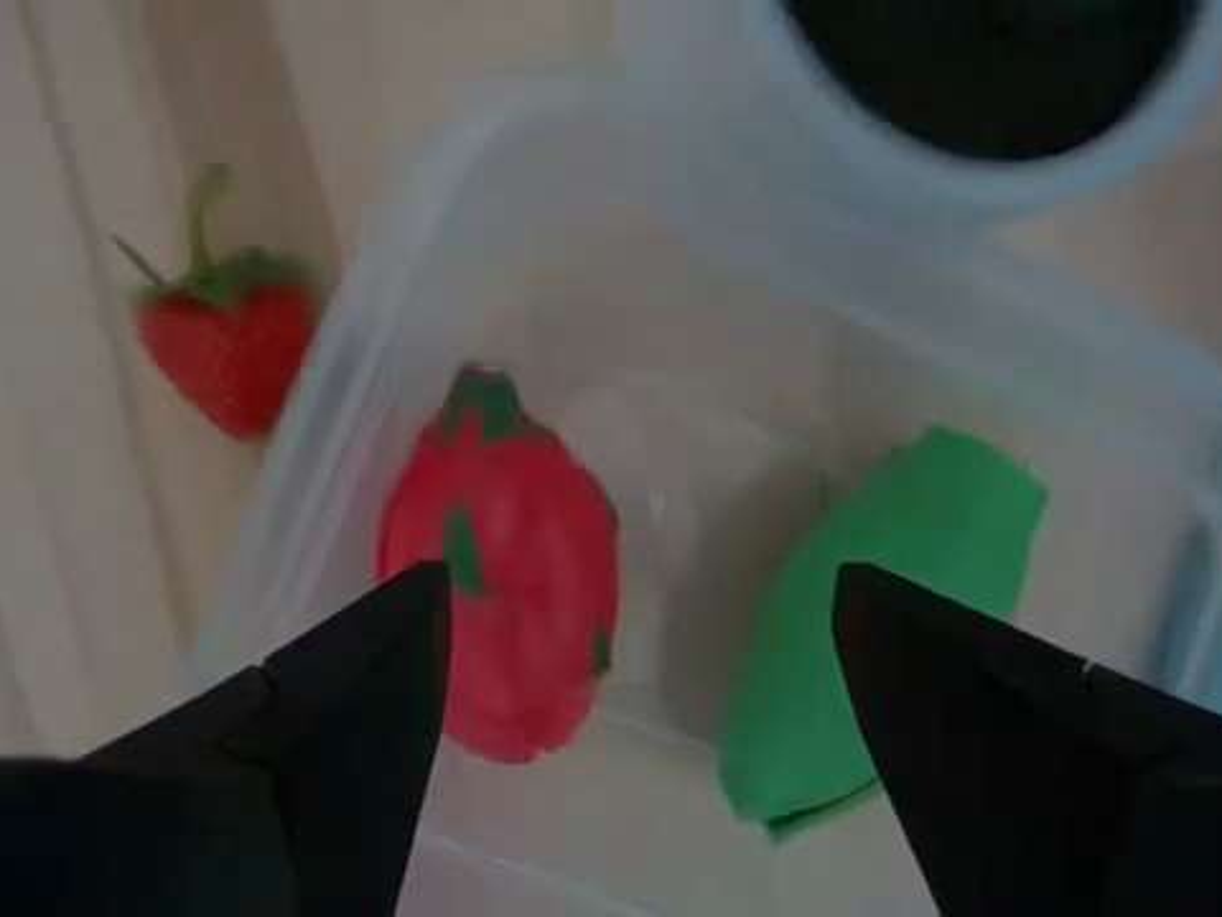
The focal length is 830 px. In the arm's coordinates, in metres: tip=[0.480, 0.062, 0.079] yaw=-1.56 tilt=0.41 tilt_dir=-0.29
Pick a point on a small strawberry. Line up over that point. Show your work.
Small strawberry: pixel (227, 319)
Going straight down, the gripper lands at: (605, 584)
Error right in the picture ~ -0.068 m
Error up in the picture ~ 0.049 m
Picture right, in the arm's axes = (cos(yaw), sin(yaw)) = (cos(-1.56), sin(-1.56)) = (0.011, -1.000)
Picture up, in the arm's axes = (-sin(yaw), cos(yaw)) = (1.000, 0.011)
Move = error right * picture right + error up * picture up = -0.068 * (0.011, -1.000) + 0.049 * (1.000, 0.011) = (0.048, 0.069) m
Goal = tip + move = (0.480, 0.062) + (0.048, 0.069) = (0.528, 0.131) m
Distance to move = sqrt(0.048**2 + 0.069**2) = 0.084 m
Lined up to begin with (within 0.02 m)? 0.084 >= 0.02, so no
